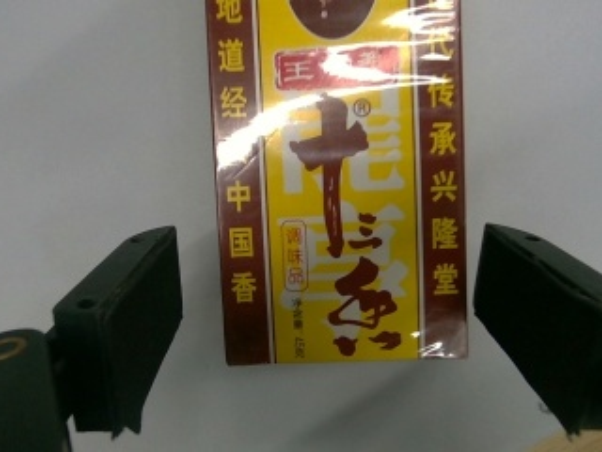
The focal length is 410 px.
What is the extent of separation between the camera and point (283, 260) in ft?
0.310

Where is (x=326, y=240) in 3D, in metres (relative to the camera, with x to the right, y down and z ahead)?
(0.006, 0.003, 0.094)

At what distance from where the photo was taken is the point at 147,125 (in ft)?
0.383

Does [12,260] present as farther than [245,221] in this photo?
Yes

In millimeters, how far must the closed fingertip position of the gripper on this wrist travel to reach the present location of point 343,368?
37

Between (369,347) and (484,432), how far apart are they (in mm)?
58

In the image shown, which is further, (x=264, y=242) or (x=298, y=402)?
(x=298, y=402)

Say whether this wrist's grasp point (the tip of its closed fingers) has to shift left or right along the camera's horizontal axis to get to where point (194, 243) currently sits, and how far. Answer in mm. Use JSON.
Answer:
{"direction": "left", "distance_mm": 37}

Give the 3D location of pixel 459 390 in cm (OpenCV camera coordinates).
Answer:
(4.7, 4.9, 12.2)

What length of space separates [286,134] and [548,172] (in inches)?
3.03

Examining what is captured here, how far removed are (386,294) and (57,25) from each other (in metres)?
0.119

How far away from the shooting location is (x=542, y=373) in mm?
73

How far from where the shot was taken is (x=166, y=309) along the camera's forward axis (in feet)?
0.264

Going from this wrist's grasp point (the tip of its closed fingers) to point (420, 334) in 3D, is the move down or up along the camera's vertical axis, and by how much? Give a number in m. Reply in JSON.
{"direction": "down", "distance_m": 0.019}

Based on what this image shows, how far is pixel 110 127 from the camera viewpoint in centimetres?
11.7

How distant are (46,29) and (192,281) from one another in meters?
0.086

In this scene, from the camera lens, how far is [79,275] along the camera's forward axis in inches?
4.69

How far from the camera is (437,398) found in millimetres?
122

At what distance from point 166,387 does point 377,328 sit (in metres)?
0.068

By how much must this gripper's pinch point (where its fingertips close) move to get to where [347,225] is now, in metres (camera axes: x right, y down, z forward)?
(0.004, -0.007, -0.019)

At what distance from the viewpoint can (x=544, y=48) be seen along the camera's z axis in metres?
0.115

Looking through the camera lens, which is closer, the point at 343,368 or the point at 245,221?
the point at 245,221

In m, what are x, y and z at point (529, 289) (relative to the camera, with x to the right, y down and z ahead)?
(0.041, 0.011, 0.074)

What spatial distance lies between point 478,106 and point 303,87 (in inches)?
2.14

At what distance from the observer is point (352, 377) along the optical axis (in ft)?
0.398
